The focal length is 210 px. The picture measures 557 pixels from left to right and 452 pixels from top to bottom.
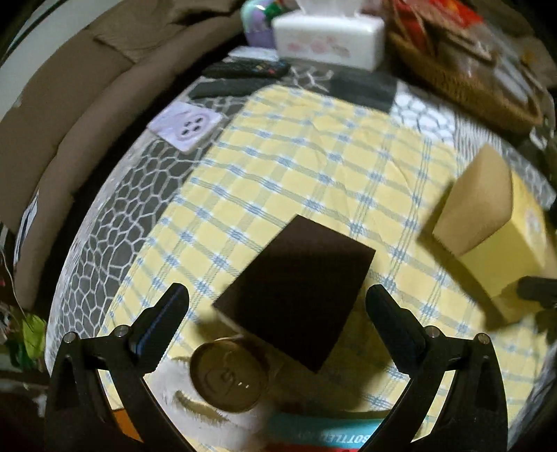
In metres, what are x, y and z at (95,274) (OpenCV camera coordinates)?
(-0.261, 0.072, 0.220)

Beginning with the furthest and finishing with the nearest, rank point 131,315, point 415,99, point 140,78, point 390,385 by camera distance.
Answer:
point 140,78 → point 415,99 → point 131,315 → point 390,385

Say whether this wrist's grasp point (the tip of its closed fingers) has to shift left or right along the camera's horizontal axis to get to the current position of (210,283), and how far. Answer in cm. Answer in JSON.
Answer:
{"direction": "left", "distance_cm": 5.9}

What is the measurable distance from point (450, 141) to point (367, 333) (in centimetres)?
23.8

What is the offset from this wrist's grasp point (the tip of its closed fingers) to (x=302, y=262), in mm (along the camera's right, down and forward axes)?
(17, -11, 3)

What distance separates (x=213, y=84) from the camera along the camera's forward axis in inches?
12.01

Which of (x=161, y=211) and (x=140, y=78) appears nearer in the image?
(x=161, y=211)

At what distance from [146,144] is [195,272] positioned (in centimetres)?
25.8

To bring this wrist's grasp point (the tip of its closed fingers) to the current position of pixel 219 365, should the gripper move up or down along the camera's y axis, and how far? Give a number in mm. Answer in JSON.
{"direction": "down", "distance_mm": 47}

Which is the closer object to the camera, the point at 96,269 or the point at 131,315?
the point at 131,315

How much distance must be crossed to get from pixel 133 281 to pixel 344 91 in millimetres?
353

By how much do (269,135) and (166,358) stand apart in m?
0.26

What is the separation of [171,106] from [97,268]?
0.979ft

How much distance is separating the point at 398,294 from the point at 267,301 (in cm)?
10.6

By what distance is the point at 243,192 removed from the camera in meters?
0.21

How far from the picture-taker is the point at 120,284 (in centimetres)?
20.1

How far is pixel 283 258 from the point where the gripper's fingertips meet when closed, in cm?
1.5

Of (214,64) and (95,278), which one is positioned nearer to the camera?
(95,278)

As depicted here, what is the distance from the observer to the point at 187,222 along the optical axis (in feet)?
0.69

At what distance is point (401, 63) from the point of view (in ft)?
0.79

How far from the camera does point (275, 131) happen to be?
0.23m

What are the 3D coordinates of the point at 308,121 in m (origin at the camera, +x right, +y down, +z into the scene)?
(0.037, -0.118, 0.226)

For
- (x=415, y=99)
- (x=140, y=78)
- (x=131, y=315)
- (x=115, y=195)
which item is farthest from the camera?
(x=140, y=78)

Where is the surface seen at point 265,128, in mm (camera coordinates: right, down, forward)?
(-13, -113, 236)

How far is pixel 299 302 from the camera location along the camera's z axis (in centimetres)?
11.4

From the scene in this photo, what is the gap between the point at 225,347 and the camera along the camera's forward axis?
0.10 m

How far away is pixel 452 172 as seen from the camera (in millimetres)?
167
